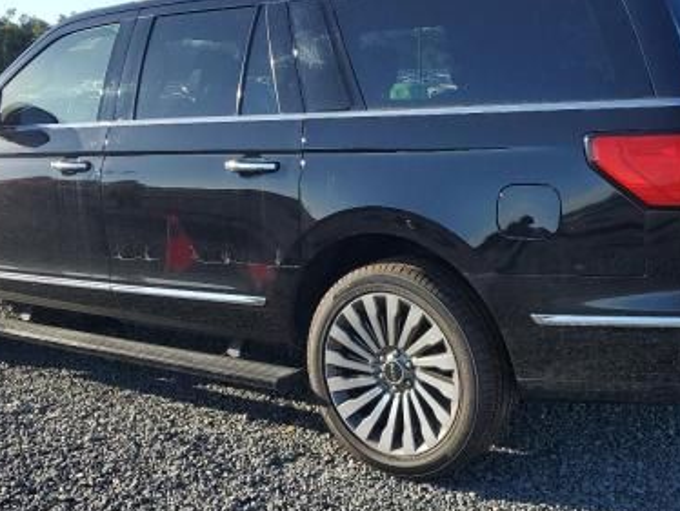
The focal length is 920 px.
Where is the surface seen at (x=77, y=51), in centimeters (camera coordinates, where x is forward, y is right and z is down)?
(499, -140, -109)

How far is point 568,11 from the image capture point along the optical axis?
3.34 metres

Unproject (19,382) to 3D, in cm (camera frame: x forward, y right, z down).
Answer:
(514, -174, 69)

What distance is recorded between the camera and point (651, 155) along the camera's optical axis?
3.07m

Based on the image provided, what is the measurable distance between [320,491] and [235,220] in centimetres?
122

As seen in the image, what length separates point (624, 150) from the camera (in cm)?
311

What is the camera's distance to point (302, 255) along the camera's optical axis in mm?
3917

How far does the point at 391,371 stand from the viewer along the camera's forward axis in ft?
12.4

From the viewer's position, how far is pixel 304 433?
4303 millimetres

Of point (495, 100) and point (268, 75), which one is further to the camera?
point (268, 75)

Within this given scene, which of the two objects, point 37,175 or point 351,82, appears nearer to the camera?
point 351,82

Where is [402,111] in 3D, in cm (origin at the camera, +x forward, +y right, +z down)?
(365, 25, -57)

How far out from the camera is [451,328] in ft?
11.6

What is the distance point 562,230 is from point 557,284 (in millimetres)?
199

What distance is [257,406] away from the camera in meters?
4.68

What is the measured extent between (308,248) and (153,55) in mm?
1422

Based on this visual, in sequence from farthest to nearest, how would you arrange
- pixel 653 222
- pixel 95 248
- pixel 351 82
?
pixel 95 248
pixel 351 82
pixel 653 222

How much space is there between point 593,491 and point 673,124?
4.85 feet

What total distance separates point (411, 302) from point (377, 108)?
31.6 inches

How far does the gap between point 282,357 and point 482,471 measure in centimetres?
160

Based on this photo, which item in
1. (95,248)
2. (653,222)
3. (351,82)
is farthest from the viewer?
(95,248)

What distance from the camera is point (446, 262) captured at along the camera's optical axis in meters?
3.61
